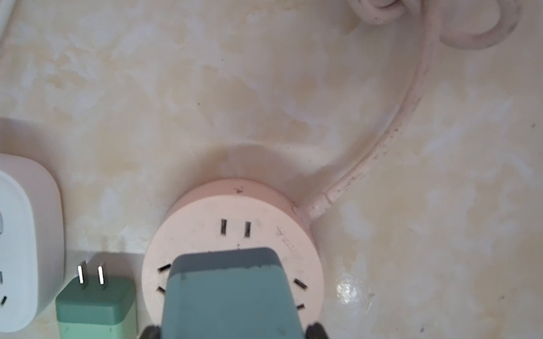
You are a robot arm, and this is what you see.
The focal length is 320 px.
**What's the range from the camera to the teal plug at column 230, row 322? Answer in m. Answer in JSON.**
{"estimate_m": 0.090}

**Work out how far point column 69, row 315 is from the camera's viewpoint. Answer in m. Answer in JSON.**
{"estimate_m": 0.178}

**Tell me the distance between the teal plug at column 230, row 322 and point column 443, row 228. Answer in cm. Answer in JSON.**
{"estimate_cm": 16.0}

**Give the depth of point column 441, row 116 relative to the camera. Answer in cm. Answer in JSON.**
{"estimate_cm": 19.0}

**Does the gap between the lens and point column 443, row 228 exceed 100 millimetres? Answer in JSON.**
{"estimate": true}

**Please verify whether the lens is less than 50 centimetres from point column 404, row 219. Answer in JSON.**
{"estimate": true}

